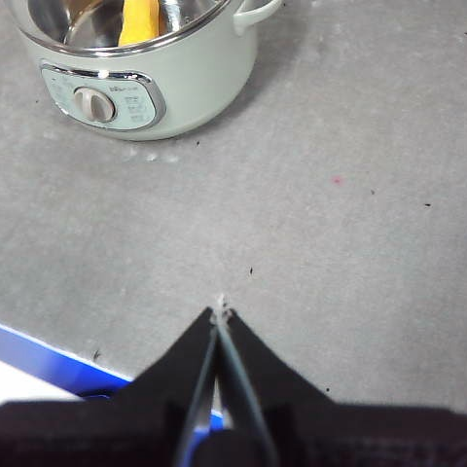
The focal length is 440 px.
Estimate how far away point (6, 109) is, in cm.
53.8
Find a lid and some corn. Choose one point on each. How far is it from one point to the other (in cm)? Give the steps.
Lid: pixel (99, 24), depth: about 50.5 cm
Corn: pixel (141, 22), depth: about 46.7 cm
Offset in the image plane: about 5.7 cm
Depth offset = 50.5 - 46.7 = 3.8 cm
Total distance = sqrt(offset in the image plane^2 + depth offset^2) = sqrt(5.7^2 + 3.8^2) = 6.9 cm
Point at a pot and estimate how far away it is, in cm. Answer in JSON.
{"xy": [147, 82], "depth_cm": 39.6}
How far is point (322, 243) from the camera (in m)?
0.425
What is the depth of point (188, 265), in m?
0.430
